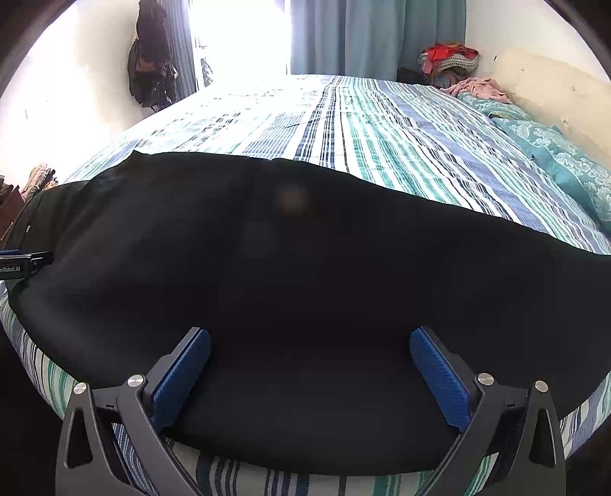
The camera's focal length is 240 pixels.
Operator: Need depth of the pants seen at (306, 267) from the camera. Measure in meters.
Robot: 0.128
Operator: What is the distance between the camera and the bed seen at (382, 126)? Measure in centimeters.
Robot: 38.7
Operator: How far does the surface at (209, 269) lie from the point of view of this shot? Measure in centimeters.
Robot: 12.8
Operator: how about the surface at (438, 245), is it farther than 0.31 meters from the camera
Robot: No
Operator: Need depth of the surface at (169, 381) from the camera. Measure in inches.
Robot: 2.6
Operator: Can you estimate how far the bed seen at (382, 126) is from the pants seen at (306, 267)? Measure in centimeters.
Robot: 40.0
